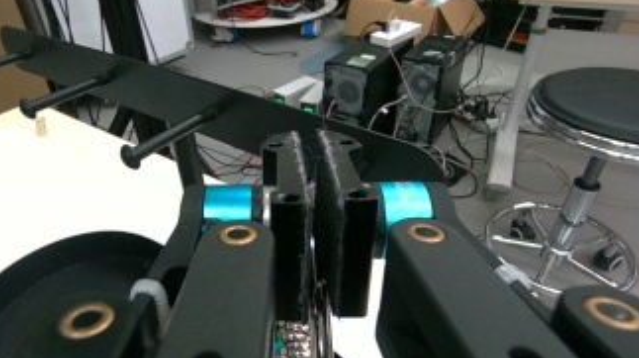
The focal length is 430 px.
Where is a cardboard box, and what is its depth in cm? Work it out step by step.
Location: (456, 18)
Edges: (349, 9), (479, 9)
Span in pixels = 479 - 349 = 130 px
Physical span ≈ 70.6 cm
Depth = focal length * physical span / span in pixels = 430 * 70.6 / 130 = 233.5 cm
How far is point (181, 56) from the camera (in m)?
2.292
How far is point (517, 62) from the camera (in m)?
2.257
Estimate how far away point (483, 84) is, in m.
2.039
